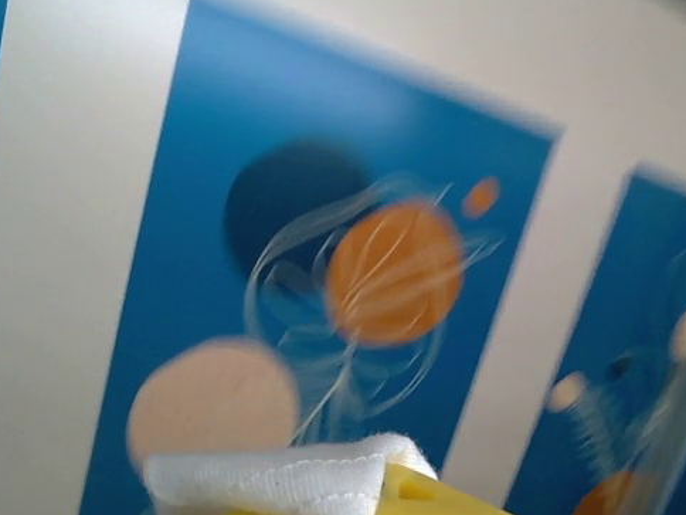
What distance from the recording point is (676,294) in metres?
0.781

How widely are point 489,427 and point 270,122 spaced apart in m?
0.471

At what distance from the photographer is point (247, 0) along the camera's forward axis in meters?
0.486

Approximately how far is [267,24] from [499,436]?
0.564 m

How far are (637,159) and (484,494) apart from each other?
479mm

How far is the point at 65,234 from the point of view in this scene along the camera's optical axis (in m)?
0.477

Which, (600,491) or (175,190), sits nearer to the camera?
(175,190)

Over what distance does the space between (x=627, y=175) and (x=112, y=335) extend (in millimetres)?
618

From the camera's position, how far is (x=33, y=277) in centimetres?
47.5

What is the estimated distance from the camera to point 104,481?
539mm

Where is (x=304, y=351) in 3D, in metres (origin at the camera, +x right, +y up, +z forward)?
(-0.041, -0.099, 0.585)

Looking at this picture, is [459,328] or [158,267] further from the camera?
[459,328]

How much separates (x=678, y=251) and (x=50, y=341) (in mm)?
776

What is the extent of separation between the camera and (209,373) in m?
0.553

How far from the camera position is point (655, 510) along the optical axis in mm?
838

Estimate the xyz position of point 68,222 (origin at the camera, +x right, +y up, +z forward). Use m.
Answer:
(-0.232, 0.030, 0.476)

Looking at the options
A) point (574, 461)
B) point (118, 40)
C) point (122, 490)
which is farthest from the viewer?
point (574, 461)

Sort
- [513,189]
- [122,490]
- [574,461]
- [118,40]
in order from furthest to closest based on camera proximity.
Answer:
1. [574,461]
2. [513,189]
3. [122,490]
4. [118,40]

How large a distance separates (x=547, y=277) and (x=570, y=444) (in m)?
0.272

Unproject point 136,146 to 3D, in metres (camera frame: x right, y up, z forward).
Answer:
(-0.175, 0.093, 0.481)

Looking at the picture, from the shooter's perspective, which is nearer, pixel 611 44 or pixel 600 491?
pixel 611 44

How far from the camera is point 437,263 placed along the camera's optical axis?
24.35 inches

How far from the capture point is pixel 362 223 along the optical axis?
1.884 feet
